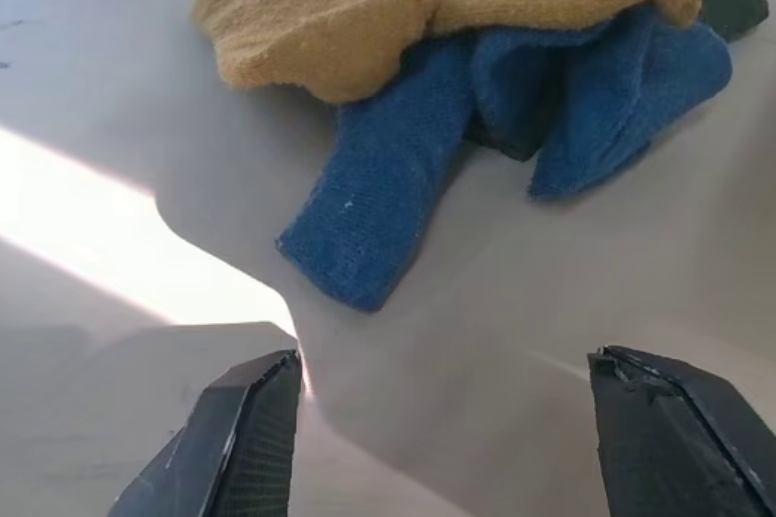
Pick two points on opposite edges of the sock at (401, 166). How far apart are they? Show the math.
Real span ≈ 3.2 cm
Opposite edges: (338, 136), (441, 186)
Span in the image = √((441 − 338)² + (186 − 136)²) = 114 px
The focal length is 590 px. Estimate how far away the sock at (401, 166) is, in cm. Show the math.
Depth = focal length × real span ÷ span in the image = 590 × 3.2 ÷ 114 = 16.6 cm
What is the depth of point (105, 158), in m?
0.182
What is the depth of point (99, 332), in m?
0.147
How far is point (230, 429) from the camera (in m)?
0.071
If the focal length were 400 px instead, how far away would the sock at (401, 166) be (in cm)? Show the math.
Depth = focal length × real span ÷ span in the image = 400 × 3.2 ÷ 114 = 11.2 cm
